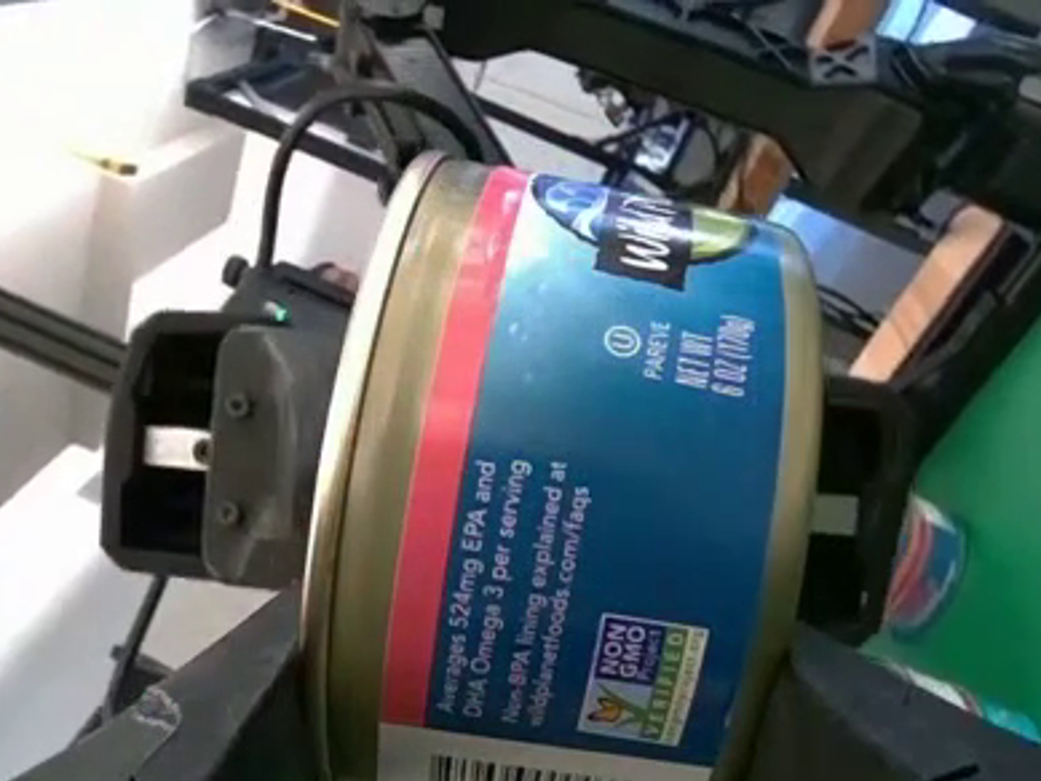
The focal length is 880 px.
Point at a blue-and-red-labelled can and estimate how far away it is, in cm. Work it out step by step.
Location: (568, 472)
Edge pixels: (321, 465), (807, 539)
Size in the image = √((807 − 321)² + (539 − 465)²) = 492 px
Physical size ≈ 4.3 cm
Distance from the camera = focal length × physical size / size in the image = 880 × 4.3 / 492 = 7.7 cm
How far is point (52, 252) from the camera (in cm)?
303.3
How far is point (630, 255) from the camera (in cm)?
8.4
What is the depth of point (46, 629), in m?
3.313
